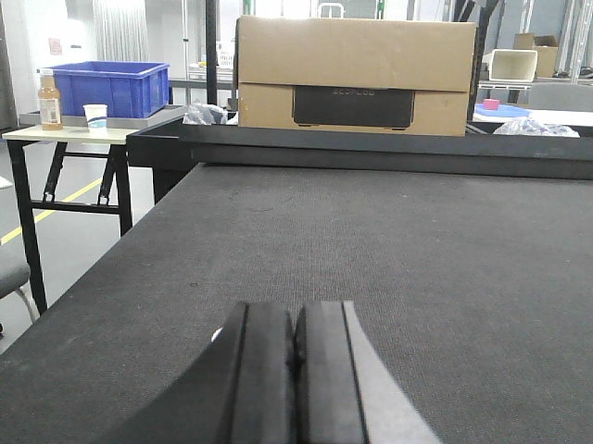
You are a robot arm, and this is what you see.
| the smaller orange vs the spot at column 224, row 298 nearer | Not in this picture. |
| straight-line distance the spot at column 396, row 151 to the spot at column 281, row 113 | 224 millimeters. |
| range to the cardboard box at pixel column 357, row 55 | 962 millimeters. |
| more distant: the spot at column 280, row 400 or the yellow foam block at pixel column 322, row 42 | No yellow foam block in view. |
| bottle position in the image | column 49, row 101 |
| cup position in the image | column 95, row 115 |
| the spot at column 336, row 169 observed depth | 872 millimeters. |
